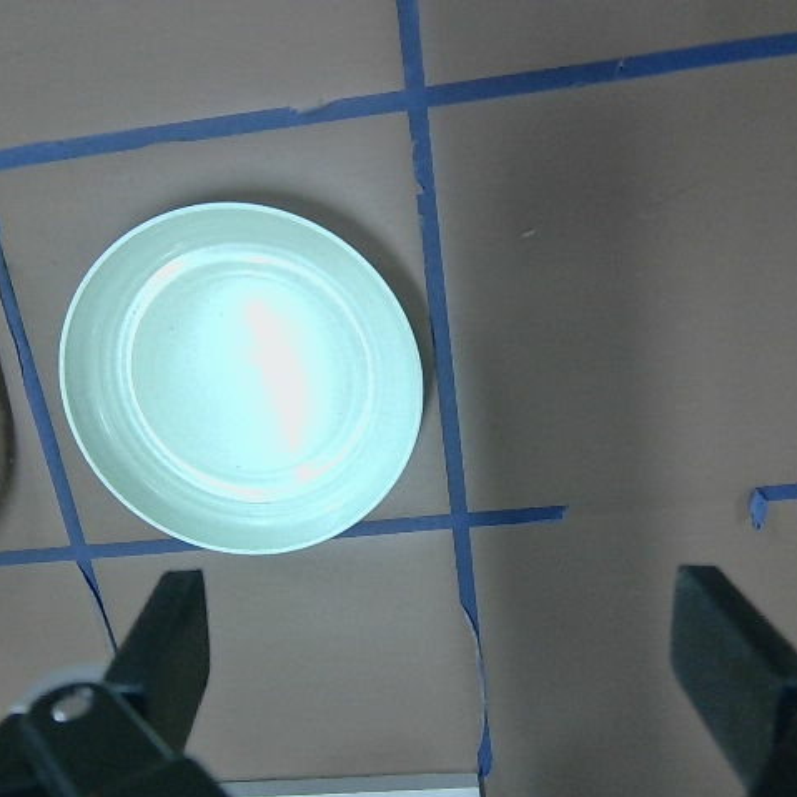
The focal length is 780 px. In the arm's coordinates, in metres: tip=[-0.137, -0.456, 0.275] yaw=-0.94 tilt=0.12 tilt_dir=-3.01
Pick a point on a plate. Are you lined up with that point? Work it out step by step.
Plate: at (242, 380)
Spot straight below the gripper: (443, 312)
Gap right in the image: about -0.111 m
Gap up in the image: about -0.035 m
Image right, in the arm's axes = (cos(yaw), sin(yaw)) = (cos(-0.94), sin(-0.94)) = (0.590, -0.808)
Image up, in the arm's axes = (-sin(yaw), cos(yaw)) = (0.808, 0.590)
Move = gap right * image right + gap up * image up = -0.111 * (0.590, -0.808) + (-0.035) * (0.808, 0.590) = (-0.094, 0.069) m
New position = tip + move = (-0.137, -0.456) + (-0.094, 0.069) = (-0.231, -0.387) m
Distance to move = sqrt((-0.094)^2 + 0.069^2) = 0.117 m
Lined up (within 0.02 m)? 0.117 >= 0.02, so no
